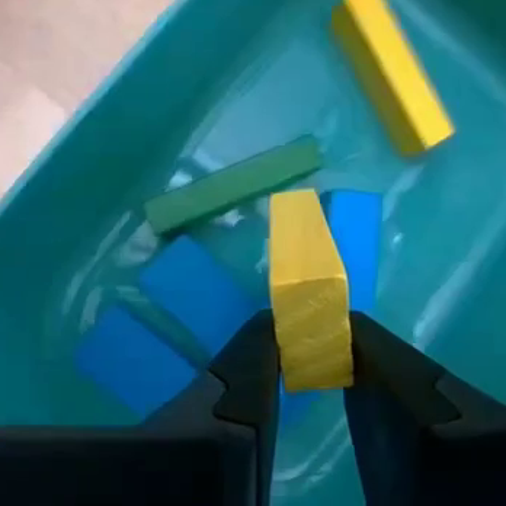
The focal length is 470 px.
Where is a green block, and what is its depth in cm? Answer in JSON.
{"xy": [231, 185], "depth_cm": 19.4}
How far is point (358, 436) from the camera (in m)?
0.090
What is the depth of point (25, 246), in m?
0.155
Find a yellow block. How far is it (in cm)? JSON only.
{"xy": [308, 297], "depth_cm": 8.6}
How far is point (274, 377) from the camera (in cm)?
7.7
